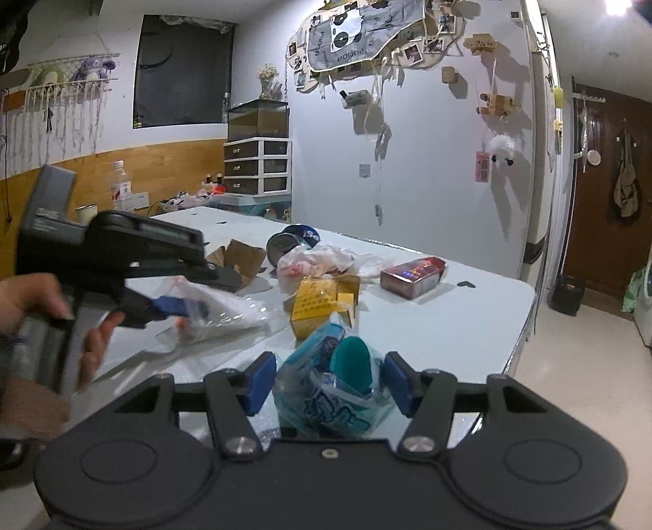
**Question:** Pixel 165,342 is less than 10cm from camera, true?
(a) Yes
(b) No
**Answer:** b

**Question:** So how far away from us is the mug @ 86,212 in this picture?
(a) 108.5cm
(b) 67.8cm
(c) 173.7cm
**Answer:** b

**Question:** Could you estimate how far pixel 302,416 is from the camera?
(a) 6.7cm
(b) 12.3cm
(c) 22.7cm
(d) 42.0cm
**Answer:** b

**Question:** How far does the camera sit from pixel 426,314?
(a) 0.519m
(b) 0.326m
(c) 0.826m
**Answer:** b

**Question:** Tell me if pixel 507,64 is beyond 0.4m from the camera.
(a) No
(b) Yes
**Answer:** b

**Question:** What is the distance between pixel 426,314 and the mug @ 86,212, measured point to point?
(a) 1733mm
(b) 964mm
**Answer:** b

